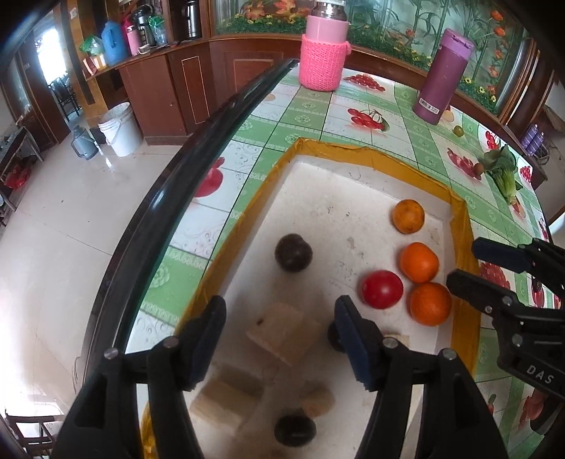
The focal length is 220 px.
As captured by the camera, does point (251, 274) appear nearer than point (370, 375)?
No

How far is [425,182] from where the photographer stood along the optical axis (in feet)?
0.544

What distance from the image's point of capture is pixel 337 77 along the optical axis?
0.286m

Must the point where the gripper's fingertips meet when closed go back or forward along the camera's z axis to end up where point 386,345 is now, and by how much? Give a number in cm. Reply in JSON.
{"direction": "back", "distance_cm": 6.0}

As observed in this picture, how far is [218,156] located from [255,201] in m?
0.105

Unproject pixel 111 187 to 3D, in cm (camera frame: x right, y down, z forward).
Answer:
(-119.0, -39.5, 116.0)

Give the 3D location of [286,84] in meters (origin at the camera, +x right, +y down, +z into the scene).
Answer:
(0.013, -0.286, 0.317)

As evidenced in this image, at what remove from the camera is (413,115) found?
31.2cm

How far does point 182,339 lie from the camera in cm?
7.5

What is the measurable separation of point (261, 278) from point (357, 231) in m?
0.092

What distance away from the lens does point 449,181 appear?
22.6 centimetres

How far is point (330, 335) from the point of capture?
13.1cm

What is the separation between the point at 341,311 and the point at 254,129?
0.760ft

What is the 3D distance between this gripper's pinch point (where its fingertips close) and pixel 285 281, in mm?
29

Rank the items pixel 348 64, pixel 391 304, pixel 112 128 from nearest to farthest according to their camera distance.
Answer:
pixel 391 304 → pixel 348 64 → pixel 112 128

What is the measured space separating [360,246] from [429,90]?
37.0 cm

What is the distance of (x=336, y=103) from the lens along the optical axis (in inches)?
11.42

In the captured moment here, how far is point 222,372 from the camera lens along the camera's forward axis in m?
0.126

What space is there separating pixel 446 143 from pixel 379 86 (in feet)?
0.656

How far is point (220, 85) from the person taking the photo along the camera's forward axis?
1.016 meters

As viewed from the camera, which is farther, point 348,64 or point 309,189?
point 348,64

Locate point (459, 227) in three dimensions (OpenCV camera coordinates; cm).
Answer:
(17.5, -1.5, 15.7)

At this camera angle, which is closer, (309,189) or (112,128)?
(309,189)

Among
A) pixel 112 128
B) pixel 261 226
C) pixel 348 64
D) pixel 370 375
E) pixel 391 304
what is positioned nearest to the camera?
pixel 370 375

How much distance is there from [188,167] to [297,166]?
0.362 feet

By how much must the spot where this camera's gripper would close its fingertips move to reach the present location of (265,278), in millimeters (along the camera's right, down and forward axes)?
(-10, -8, 28)

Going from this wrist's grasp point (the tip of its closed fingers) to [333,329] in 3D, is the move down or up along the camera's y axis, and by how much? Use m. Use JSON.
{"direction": "down", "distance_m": 0.022}
